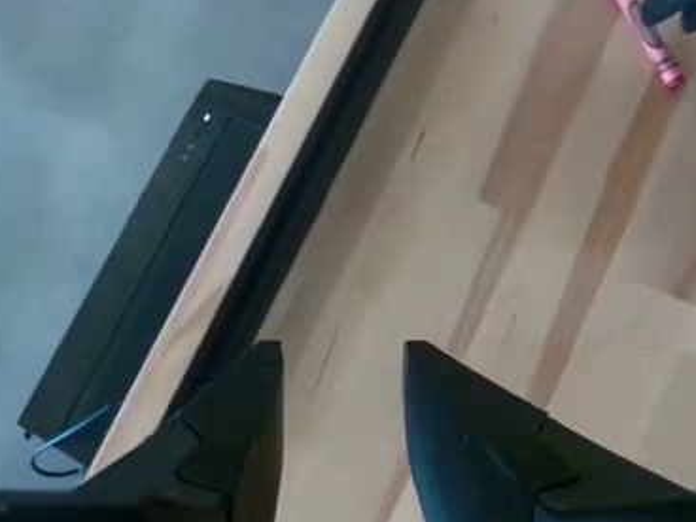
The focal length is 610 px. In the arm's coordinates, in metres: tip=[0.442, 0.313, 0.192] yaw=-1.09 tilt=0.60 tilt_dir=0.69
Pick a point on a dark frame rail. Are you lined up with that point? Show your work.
Dark frame rail: pixel (309, 205)
Where the gripper would land if lowered vertically: (374, 398)
Gap right in the picture: about -0.030 m
Gap up in the picture: about 0.096 m
Picture right, in the arm's axes = (cos(yaw), sin(yaw)) = (cos(-1.09), sin(-1.09)) = (0.462, -0.887)
Picture up, in the arm's axes = (-sin(yaw), cos(yaw)) = (0.887, 0.462)
Move = gap right * picture right + gap up * picture up = -0.030 * (0.462, -0.887) + 0.096 * (0.887, 0.462) = (0.071, 0.071) m
Goal = tip + move = (0.442, 0.313) + (0.071, 0.071) = (0.513, 0.384) m
Distance to move = sqrt(0.071^2 + 0.071^2) = 0.100 m
Lined up (within 0.02 m)? 0.100 >= 0.02, so no
